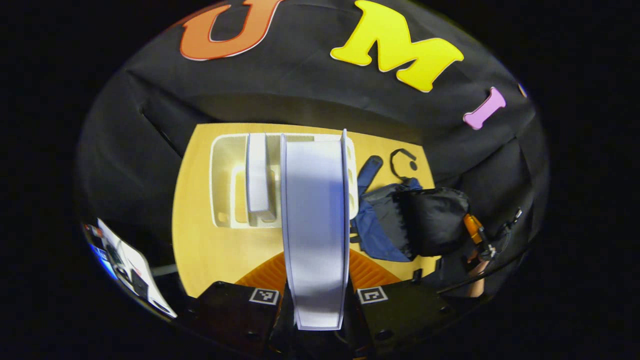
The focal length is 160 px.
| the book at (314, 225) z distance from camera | 9.7 cm |
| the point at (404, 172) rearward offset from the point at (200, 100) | 29.1 cm |
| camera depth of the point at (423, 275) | 51.1 cm |
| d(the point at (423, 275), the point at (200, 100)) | 124.5 cm |
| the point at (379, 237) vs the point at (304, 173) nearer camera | the point at (304, 173) |
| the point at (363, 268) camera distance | 9.8 cm |
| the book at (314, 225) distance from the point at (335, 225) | 1.3 cm |
